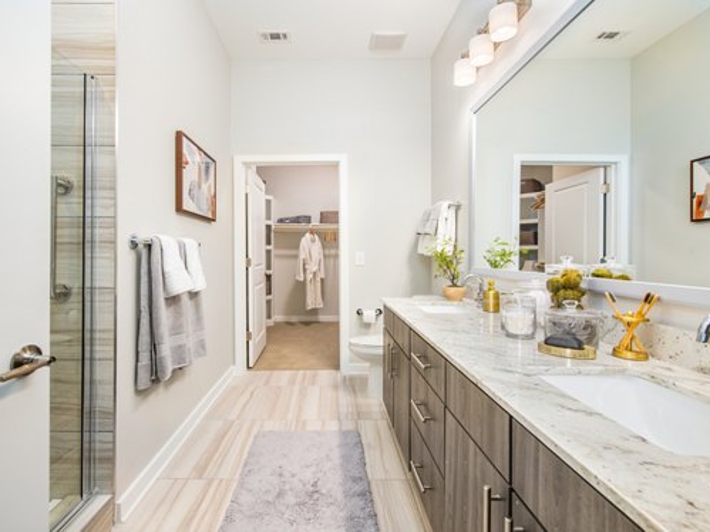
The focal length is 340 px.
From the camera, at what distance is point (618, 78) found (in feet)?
3.76

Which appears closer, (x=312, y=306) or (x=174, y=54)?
(x=174, y=54)

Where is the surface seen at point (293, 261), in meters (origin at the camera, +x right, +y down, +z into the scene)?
(-1.02, -0.08, 5.53)

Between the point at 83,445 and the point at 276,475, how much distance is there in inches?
33.3

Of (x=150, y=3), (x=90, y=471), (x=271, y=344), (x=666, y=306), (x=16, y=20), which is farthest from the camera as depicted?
(x=271, y=344)

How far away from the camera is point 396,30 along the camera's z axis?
272cm

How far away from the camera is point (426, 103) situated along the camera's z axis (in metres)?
3.16

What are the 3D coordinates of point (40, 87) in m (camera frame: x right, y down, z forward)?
(-0.72, -0.41, 0.75)

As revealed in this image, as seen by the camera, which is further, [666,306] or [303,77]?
[303,77]

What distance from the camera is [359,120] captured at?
314cm

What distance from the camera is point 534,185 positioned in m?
1.62

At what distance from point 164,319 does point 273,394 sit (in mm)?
1361

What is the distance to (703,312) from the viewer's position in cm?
94

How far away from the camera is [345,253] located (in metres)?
3.11

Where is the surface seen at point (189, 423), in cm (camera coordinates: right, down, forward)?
(-101, 96, 204)

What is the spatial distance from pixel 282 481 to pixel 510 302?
1332 millimetres

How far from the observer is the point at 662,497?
1.54 feet

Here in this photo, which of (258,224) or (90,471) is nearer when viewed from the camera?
(90,471)

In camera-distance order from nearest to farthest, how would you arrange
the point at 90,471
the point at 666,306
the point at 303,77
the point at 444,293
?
the point at 666,306
the point at 90,471
the point at 444,293
the point at 303,77

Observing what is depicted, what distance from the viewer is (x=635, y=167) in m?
1.09

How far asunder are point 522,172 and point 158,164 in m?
1.80

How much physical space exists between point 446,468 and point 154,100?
2.02 meters

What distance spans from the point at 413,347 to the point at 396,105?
2.43 metres
